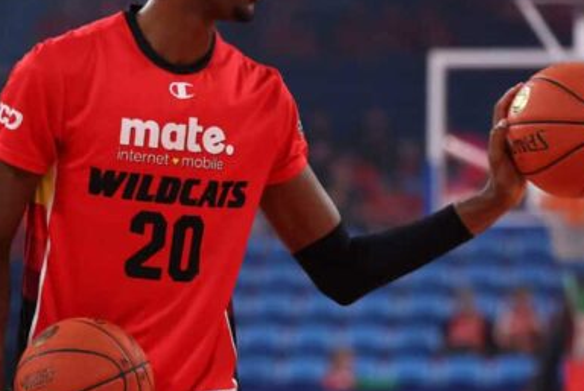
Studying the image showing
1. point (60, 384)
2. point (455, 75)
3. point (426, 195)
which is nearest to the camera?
point (60, 384)

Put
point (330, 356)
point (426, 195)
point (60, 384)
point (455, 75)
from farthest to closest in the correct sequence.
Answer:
point (455, 75) → point (330, 356) → point (426, 195) → point (60, 384)

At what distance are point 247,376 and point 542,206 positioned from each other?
4.91 metres

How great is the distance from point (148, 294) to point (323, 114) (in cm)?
1512

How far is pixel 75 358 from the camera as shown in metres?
2.98

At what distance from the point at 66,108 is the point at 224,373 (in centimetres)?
58

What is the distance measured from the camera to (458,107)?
17.8 meters

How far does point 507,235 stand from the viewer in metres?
16.3

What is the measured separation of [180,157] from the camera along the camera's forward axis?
126 inches

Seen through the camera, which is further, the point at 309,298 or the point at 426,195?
the point at 309,298

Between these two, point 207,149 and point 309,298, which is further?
point 309,298

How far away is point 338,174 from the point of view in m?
17.0

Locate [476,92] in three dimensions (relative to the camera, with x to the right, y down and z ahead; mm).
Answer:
(1906, -1067, 17956)

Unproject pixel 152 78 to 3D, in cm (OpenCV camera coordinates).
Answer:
(-26, -22, 322)

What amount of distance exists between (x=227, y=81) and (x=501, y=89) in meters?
14.7

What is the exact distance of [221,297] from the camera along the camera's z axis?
10.7ft

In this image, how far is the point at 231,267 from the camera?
3270 mm

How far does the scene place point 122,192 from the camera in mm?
3160

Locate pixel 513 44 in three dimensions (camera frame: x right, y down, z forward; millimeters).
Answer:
(2409, -1640, 18957)

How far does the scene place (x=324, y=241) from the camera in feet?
11.4

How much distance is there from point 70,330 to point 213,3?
2.17ft

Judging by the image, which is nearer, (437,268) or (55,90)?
(55,90)

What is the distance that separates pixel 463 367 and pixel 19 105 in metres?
11.3
